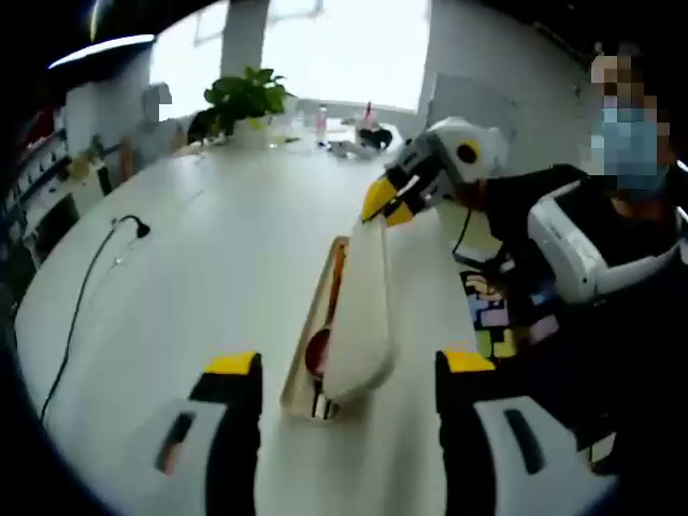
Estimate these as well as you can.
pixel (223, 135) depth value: 102.7 cm.
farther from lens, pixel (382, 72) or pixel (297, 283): Pixel (382, 72).
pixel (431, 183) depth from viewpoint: 24.4 cm.
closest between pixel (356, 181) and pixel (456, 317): Pixel (456, 317).
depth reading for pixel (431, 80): 164.9 cm.
